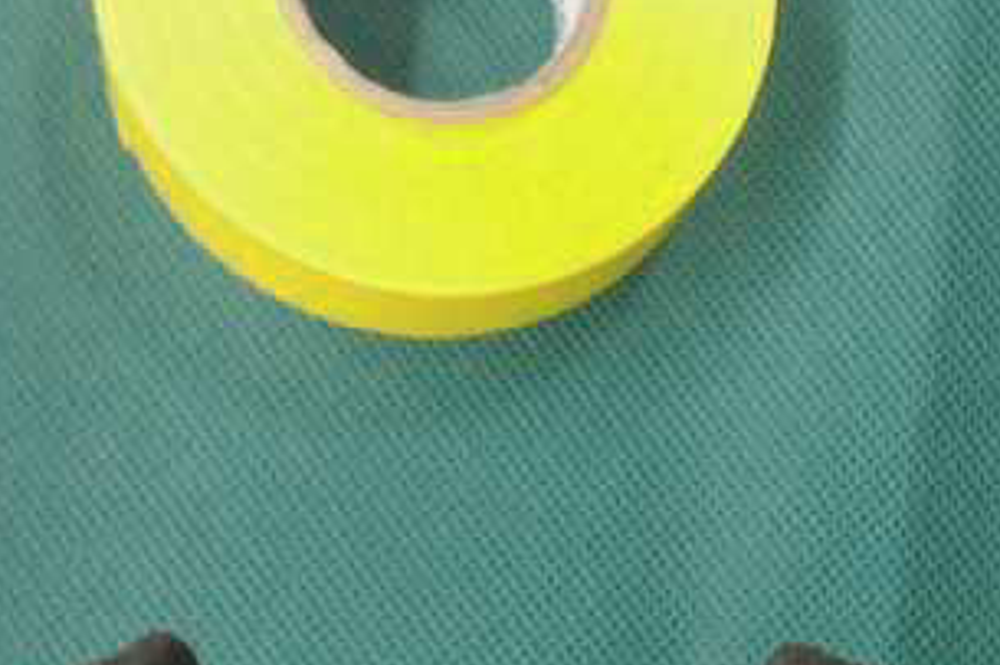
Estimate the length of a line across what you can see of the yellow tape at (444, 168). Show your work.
Actual span ≈ 6.9 cm
Edge pixels: (106, 72), (765, 72)
Apparent span = 765 - 106 = 659 px
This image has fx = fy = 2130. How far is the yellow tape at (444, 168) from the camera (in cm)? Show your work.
Distance from the camera = focal length * actual span / apparent span = 2130 * 6.9 / 659 = 22.3 cm
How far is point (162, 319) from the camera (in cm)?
23.8
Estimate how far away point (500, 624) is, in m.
0.238
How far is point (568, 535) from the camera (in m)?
0.241
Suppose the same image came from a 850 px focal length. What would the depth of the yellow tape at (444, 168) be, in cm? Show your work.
Distance from the camera = focal length * actual span / apparent span = 850 * 6.9 / 659 = 8.9 cm
